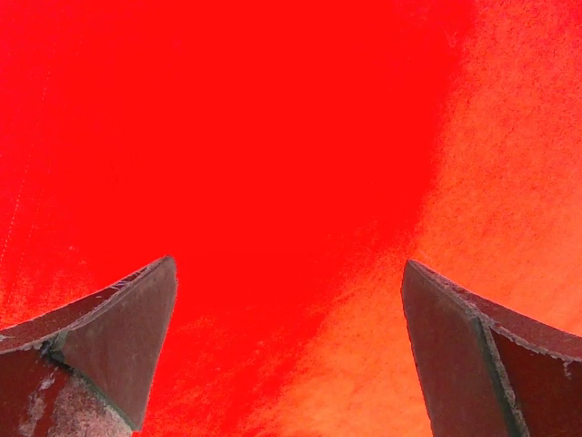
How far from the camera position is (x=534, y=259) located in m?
0.227

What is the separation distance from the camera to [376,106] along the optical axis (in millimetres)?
169

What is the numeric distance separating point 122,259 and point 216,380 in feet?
0.260

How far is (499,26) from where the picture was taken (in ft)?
0.564

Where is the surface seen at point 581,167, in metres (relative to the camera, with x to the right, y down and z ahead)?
(0.159, -0.028, 0.213)

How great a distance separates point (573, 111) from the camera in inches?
7.81

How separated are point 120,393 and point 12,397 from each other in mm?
43

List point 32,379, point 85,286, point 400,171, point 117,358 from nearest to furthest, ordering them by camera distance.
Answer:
1. point 32,379
2. point 117,358
3. point 85,286
4. point 400,171

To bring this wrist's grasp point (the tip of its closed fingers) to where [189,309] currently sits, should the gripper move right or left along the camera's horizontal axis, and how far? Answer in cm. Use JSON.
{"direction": "left", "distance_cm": 4.5}

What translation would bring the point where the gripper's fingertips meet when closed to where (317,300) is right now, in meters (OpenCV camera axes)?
(0.015, 0.022, 0.046)

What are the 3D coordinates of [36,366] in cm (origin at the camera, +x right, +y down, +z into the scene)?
(-4.4, 2.5, 6.6)

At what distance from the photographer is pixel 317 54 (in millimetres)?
156

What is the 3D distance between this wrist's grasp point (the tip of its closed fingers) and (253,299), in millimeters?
44

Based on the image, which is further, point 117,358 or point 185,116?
point 185,116

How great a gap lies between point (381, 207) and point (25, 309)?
16.0 cm

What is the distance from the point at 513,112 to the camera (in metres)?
0.189

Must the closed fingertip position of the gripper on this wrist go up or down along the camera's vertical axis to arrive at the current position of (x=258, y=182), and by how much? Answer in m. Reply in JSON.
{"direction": "up", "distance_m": 0.034}

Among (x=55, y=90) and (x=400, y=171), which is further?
(x=400, y=171)

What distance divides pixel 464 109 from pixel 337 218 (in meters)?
0.077

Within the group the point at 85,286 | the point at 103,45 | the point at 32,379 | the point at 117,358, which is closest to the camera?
the point at 32,379

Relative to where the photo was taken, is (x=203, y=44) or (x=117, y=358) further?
(x=203, y=44)

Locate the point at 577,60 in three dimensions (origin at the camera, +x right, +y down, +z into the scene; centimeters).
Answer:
(13.9, -7.7, 18.9)

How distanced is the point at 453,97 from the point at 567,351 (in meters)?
0.136

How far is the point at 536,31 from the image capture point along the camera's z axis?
17.7cm

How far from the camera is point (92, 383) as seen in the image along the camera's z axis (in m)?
0.085

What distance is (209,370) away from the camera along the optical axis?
0.192 meters
